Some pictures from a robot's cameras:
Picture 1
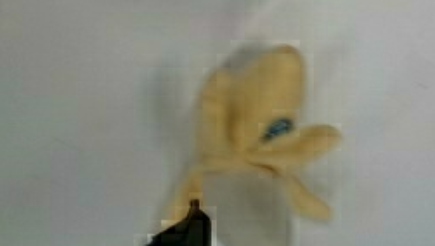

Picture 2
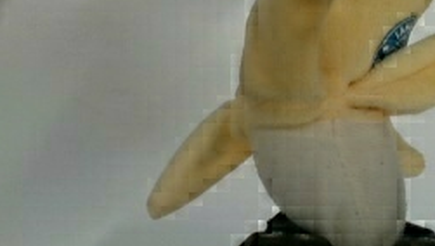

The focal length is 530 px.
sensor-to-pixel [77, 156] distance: 32.6 cm.
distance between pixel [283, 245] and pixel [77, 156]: 22.1 cm.
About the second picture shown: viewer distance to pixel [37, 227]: 32.4 cm.
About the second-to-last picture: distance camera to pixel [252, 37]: 30.7 cm.
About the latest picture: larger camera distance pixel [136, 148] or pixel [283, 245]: Pixel [136, 148].
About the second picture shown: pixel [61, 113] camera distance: 32.9 cm.
